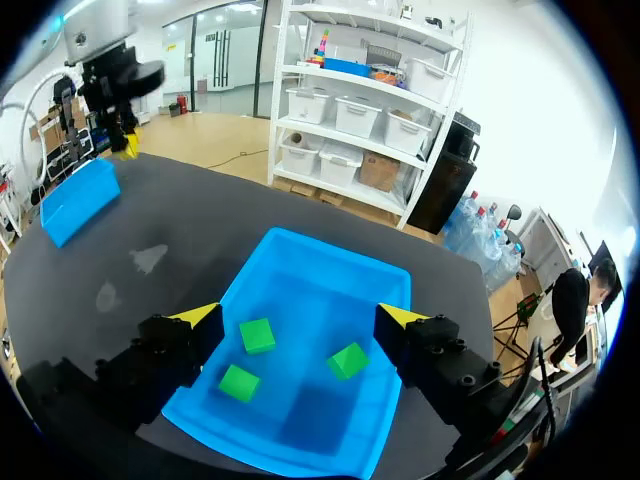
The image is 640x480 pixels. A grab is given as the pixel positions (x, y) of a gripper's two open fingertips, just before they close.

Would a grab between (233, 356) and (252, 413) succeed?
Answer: Yes

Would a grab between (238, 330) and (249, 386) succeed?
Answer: No

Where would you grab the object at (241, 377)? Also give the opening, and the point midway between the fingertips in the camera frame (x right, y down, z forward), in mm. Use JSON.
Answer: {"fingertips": [[218, 372], [266, 396]], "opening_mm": 54, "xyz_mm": [-66, 153, 166]}

